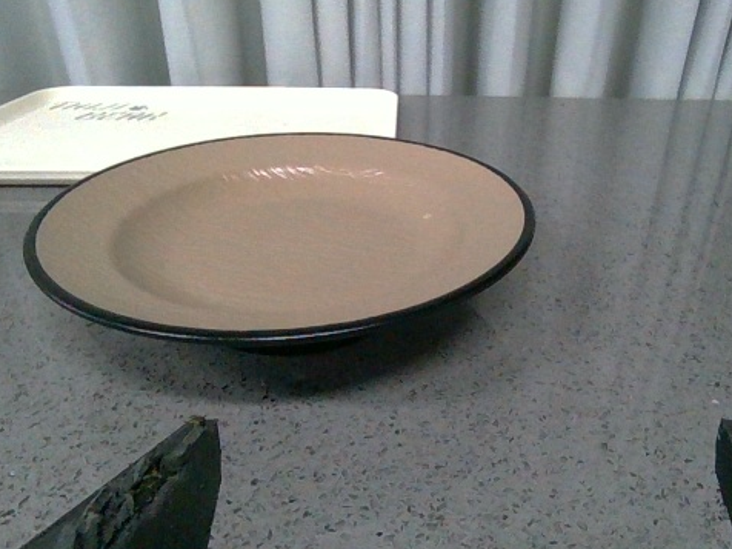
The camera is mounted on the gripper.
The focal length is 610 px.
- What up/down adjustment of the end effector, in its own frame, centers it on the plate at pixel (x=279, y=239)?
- down 6.3 centimetres
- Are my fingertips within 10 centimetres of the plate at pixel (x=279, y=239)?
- nope
